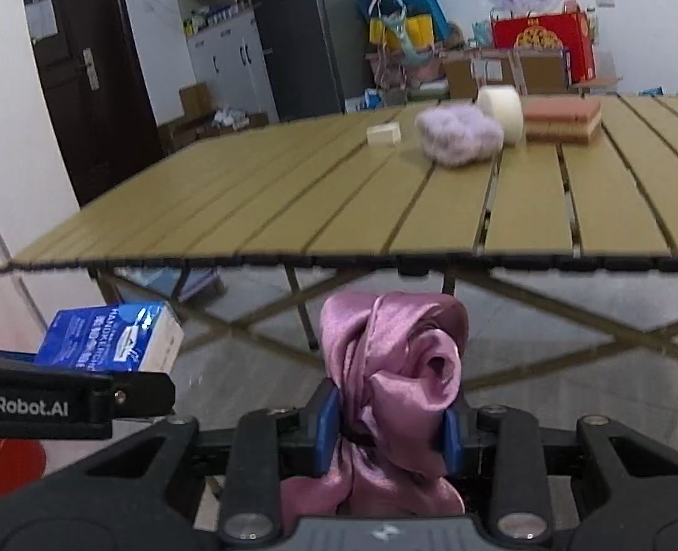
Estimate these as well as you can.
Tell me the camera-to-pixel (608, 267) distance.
That's 23.4 centimeters.
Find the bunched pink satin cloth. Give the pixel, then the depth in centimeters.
(396, 373), 12.7 centimeters
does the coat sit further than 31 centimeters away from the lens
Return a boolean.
This photo doesn't show any coat.
